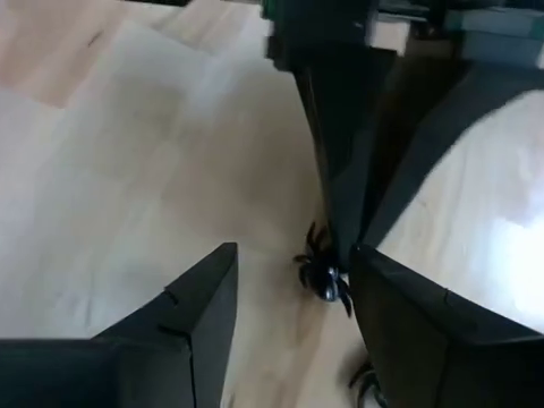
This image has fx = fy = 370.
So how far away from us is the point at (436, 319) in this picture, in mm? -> Around 65 mm.
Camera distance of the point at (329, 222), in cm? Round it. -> I'd estimate 12 cm.
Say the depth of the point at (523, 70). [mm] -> It's roughly 86 mm from the lens.
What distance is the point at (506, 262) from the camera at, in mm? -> Maybe 154 mm.
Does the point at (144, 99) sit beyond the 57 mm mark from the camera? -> Yes.
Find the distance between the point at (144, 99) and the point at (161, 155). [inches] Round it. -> Roughly 1 in in a straight line.
